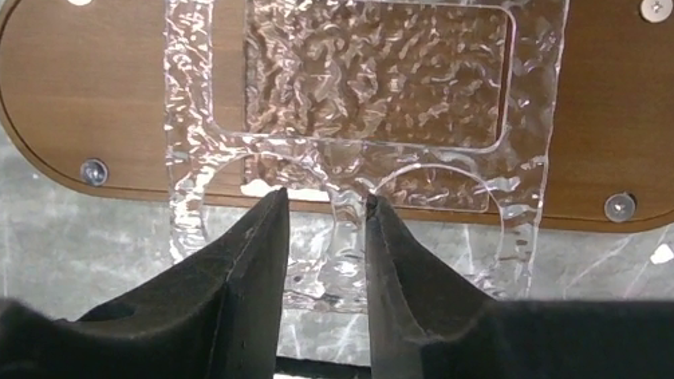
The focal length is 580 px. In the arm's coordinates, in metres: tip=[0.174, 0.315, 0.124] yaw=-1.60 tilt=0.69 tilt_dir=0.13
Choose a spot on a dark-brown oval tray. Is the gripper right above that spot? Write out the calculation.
Dark-brown oval tray: pixel (654, 102)
Where the gripper would land: (328, 197)
Error right in the picture ≈ 0.112 m
Error up in the picture ≈ 0.015 m
Picture right, in the arm's axes = (cos(yaw), sin(yaw)) = (cos(-1.60), sin(-1.60)) = (-0.029, -1.000)
Picture up, in the arm's axes = (-sin(yaw), cos(yaw)) = (1.000, -0.029)
Move = error right · picture right + error up · picture up = 0.112 · (-0.029, -1.000) + 0.015 · (1.000, -0.029) = (0.012, -0.112) m
Target = tip + move = (0.174, 0.315) + (0.012, -0.112) = (0.186, 0.203) m
Length of the move = √(0.012² + (-0.112)²) = 0.113 m
Lined up (within 0.02 m)? 0.113 ≥ 0.02, so no
